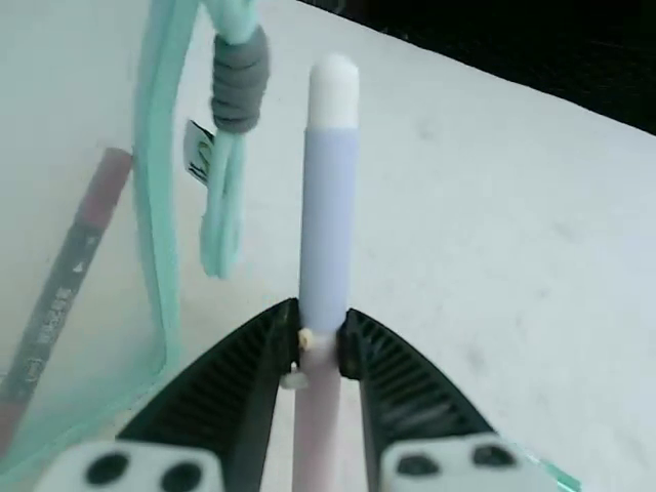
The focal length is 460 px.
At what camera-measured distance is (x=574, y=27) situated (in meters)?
0.53

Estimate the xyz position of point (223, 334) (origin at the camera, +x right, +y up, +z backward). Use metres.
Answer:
(-0.062, -0.048, -0.251)

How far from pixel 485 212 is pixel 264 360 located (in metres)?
0.26

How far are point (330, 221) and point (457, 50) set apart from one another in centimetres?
60.8

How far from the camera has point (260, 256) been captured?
0.933 ft

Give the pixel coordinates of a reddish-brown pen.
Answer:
[63, 297]

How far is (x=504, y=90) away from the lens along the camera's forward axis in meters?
0.41

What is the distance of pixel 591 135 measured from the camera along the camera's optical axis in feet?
1.25

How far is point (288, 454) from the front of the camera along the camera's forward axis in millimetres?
218

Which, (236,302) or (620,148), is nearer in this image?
(236,302)

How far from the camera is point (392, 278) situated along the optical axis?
0.28m

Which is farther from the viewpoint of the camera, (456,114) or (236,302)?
(456,114)

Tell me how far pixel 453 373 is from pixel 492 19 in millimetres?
493

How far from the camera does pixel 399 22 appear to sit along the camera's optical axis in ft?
2.20

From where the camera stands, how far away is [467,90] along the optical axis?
0.40 metres

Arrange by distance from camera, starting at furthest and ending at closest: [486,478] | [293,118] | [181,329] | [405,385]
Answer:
[293,118]
[181,329]
[405,385]
[486,478]

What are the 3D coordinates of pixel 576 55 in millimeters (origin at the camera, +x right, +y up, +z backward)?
(282, 225, -548)

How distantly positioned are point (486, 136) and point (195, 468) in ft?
1.15
